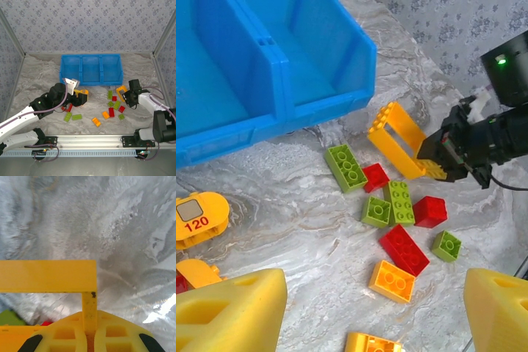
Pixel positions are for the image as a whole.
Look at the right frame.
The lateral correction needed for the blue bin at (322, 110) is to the left.
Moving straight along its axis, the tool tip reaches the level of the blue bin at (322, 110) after 32 cm.
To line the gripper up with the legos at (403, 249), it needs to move 4 cm to the right.
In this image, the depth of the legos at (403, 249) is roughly 37 cm.
